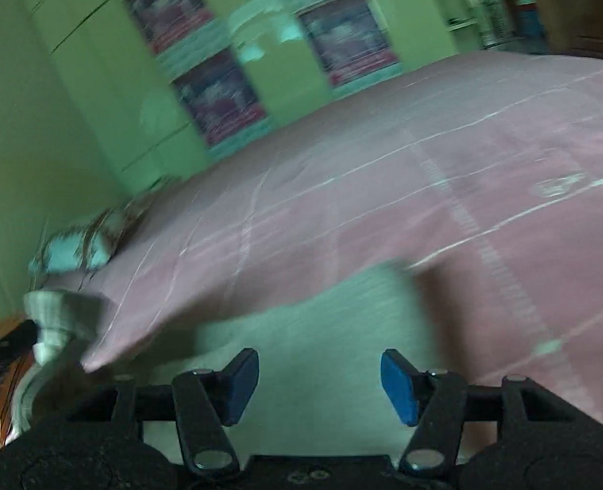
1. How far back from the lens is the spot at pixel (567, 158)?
roughly 0.346 m
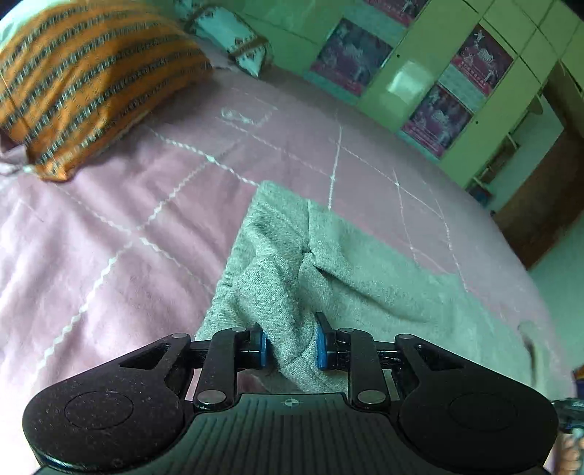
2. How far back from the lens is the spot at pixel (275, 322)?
roughly 0.135 m
